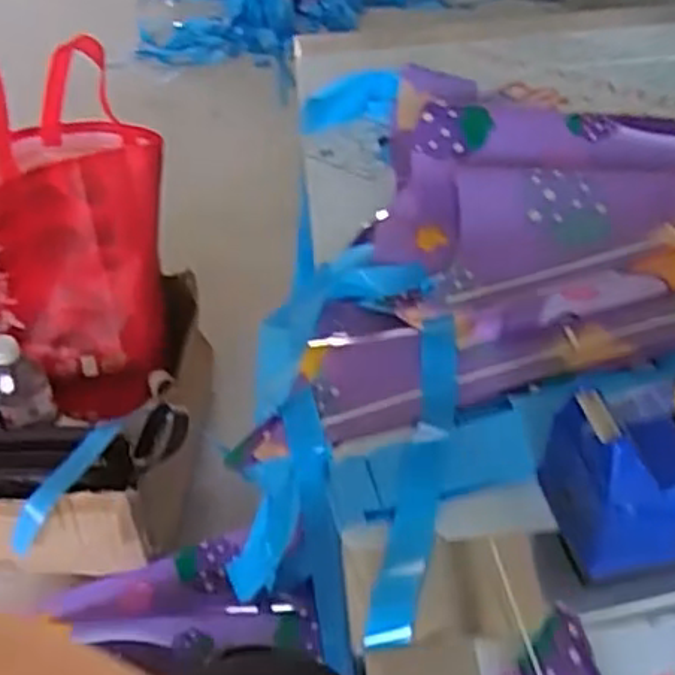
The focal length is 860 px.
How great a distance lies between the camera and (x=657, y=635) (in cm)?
44.9

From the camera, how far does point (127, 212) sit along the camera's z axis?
1.054 meters

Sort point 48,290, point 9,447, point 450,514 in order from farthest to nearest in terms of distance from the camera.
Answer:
point 48,290 → point 9,447 → point 450,514

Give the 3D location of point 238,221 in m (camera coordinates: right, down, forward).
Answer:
(-0.196, -0.229, 1.676)

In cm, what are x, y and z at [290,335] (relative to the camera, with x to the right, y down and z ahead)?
(-3.6, -0.3, 65.4)

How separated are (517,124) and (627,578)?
422 millimetres

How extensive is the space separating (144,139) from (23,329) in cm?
28.9

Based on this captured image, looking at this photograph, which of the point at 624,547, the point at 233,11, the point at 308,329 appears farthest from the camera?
the point at 233,11

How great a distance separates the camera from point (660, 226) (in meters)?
0.657

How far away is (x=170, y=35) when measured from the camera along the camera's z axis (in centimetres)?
225.4

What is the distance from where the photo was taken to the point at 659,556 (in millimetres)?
460

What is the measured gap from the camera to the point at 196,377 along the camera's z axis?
116.9 cm

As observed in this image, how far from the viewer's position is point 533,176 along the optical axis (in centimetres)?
69.6

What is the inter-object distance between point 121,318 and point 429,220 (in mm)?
549

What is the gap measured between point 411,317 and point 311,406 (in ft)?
0.340

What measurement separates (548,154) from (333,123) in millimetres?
245

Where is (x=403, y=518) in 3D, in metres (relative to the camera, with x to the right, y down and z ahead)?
(0.037, 0.101, 0.495)

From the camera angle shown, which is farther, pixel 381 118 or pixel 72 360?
pixel 72 360

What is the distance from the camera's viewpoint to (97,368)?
1.111 meters

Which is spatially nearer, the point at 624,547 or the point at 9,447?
the point at 624,547

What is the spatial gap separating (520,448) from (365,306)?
0.554 ft

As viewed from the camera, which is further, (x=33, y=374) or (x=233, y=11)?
(x=233, y=11)

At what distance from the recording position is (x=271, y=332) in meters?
0.660
